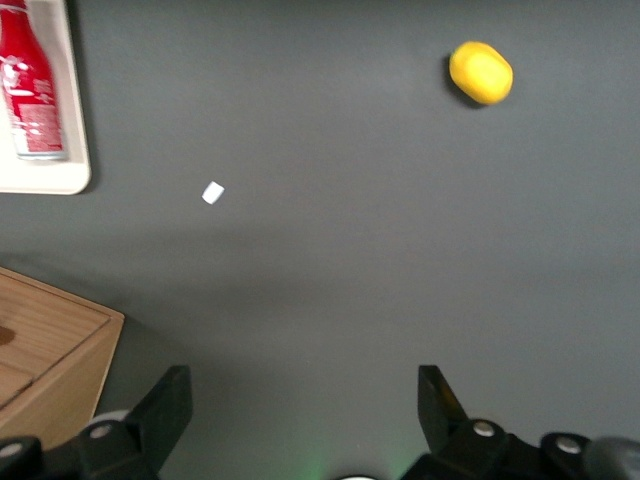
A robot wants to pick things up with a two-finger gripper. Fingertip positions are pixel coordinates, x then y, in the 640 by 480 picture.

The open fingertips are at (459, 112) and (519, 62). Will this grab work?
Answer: Yes

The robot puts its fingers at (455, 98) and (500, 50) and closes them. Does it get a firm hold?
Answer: Yes

